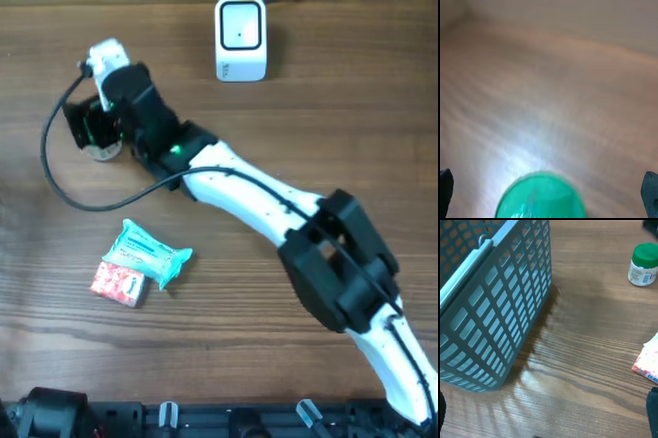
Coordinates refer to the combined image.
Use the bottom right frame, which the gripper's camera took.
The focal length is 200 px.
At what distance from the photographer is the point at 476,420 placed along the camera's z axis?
39.2 centimetres

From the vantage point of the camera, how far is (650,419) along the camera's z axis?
0.299ft

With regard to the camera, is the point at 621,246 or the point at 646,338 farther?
the point at 621,246

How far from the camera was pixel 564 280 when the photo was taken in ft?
1.879

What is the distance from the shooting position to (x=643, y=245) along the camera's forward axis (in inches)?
18.43

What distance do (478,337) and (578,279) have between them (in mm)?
384

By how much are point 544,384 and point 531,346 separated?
0.100m

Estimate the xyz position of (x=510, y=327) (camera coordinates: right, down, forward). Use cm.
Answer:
(-6.9, -0.3, 34.8)

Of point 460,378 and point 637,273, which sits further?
point 637,273

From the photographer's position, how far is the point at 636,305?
1.578 ft

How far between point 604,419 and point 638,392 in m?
0.081

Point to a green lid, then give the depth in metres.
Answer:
(646, 264), 0.451 metres

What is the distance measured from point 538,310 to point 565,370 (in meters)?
0.159

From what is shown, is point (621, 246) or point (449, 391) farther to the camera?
point (621, 246)

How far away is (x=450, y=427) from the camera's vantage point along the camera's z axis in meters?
0.393

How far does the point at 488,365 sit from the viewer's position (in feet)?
1.047

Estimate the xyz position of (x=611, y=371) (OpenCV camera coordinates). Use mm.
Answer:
(127, 87, 400)

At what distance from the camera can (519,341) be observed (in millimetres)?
417
